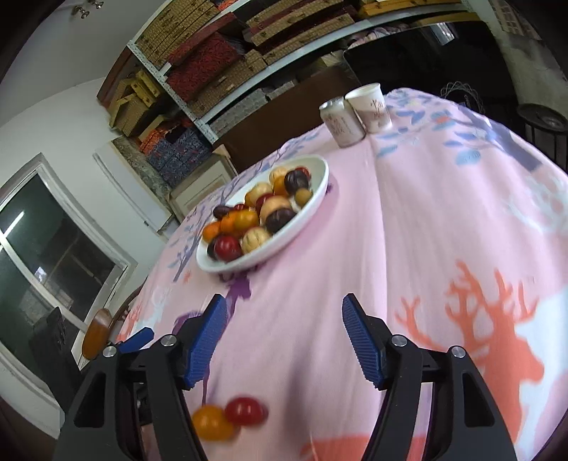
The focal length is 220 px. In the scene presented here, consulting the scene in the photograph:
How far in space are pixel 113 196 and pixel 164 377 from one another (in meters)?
1.642

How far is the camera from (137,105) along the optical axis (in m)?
1.072

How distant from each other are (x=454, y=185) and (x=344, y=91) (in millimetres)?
1035

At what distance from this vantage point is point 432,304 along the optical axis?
0.120 m

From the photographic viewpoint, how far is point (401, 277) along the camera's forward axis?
151 millimetres

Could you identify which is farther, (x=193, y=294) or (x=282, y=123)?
(x=282, y=123)

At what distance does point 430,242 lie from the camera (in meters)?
0.149

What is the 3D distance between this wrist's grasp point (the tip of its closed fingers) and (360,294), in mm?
70

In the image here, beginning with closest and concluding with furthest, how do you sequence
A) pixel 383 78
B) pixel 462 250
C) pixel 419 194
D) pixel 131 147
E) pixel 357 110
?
1. pixel 462 250
2. pixel 419 194
3. pixel 357 110
4. pixel 383 78
5. pixel 131 147

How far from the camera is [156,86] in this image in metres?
1.009

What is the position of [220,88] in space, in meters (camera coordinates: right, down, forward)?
(-0.363, -0.858, 0.964)

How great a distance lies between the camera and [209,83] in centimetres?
93.5

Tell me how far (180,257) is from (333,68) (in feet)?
3.586

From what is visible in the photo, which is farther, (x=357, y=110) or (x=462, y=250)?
(x=357, y=110)

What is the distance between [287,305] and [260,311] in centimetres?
3.4

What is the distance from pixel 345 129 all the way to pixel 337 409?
1.342ft

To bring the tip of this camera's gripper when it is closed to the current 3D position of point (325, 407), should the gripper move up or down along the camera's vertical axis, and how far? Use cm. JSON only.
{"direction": "down", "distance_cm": 7.6}

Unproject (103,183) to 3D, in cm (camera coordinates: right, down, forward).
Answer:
(-126.6, -40.7, 108.5)

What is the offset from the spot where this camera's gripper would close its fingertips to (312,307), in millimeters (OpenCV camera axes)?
(23, 22, 60)

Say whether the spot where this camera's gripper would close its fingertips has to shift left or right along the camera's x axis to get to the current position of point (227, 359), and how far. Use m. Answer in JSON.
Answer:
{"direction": "left", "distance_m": 0.062}

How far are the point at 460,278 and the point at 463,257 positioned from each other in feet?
0.059

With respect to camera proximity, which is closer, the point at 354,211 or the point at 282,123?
the point at 354,211

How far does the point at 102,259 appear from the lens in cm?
113.3

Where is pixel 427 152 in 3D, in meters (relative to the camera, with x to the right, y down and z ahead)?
(0.177, -0.112, 0.213)

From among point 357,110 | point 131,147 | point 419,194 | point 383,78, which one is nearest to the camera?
point 419,194

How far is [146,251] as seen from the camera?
131.2 cm

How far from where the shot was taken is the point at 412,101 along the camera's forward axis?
1.103 ft
